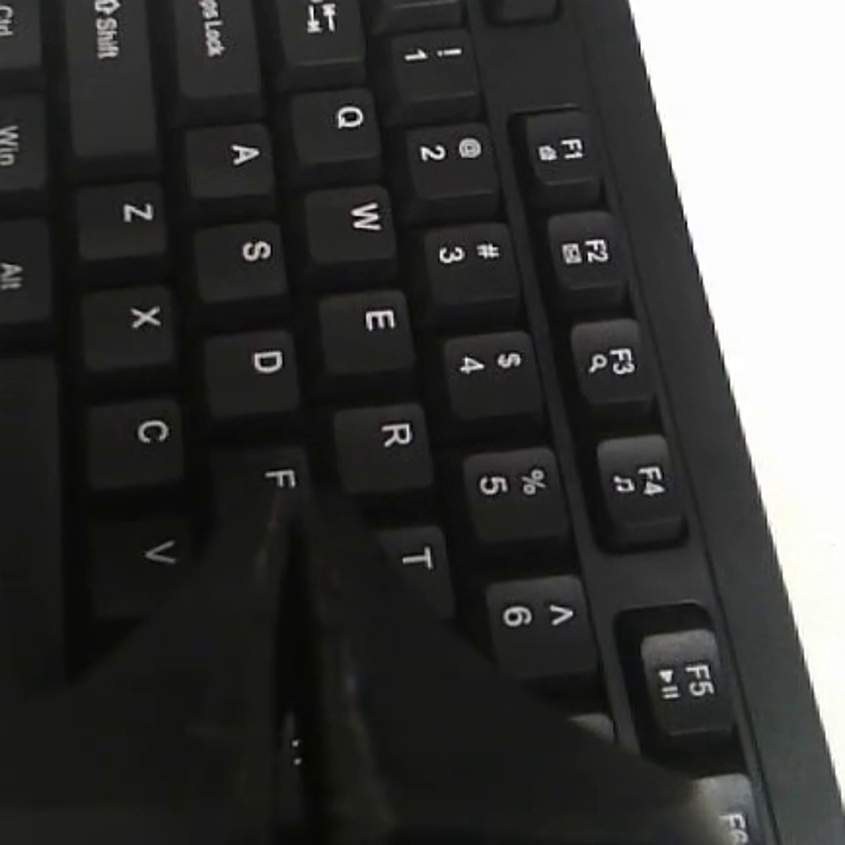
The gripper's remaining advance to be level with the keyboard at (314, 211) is 5.9 cm.
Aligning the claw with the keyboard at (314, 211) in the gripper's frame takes 0.5 cm right and 3.7 cm up.
